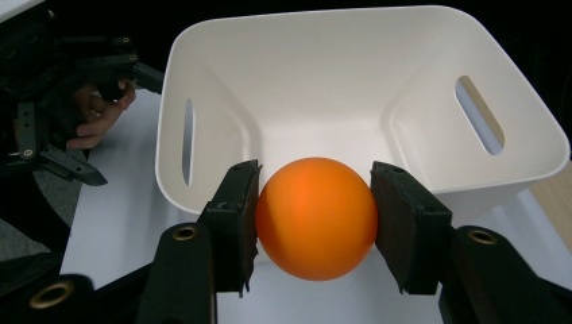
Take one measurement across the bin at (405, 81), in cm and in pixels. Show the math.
Real size ≈ 26.1 cm
Opposite edges: (160, 110), (546, 108)
Apparent size = sqrt((546 - 160)^2 + (110 - 108)^2) = 386 px
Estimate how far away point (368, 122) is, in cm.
37.1
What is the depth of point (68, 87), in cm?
24.3
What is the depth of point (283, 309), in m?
0.264
